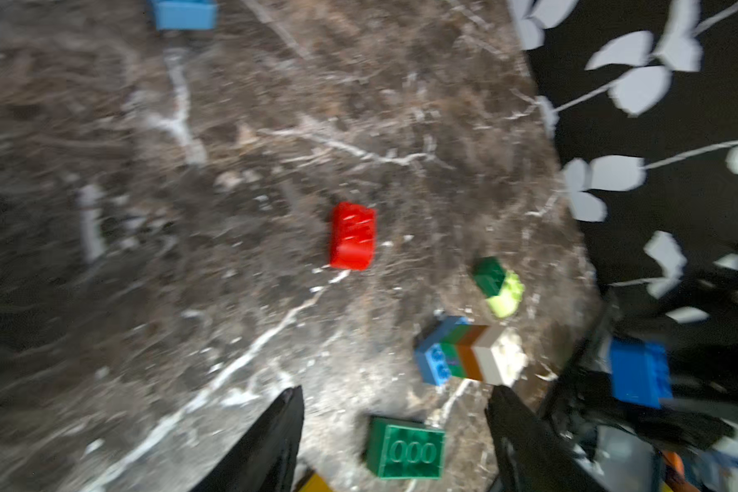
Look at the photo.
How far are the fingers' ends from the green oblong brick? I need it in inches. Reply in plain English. About 6.0 in from the green oblong brick.
